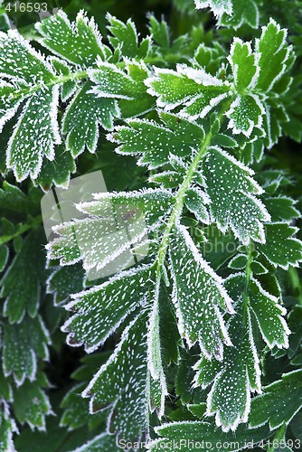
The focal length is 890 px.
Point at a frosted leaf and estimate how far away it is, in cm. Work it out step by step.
Pixel: (231, 368)
Opposite edges: (226, 431), (242, 277)
Size in the image = sqrt((242 - 226)^2 + (431 - 277)^2) = 155 px
Physical size: about 3.2 cm
Distance from the camera = focal length * physical size / size in the image = 890 * 3.2 / 155 = 18.4 cm
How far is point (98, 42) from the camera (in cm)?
19.8
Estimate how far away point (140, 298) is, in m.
0.19
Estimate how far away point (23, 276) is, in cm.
22.8
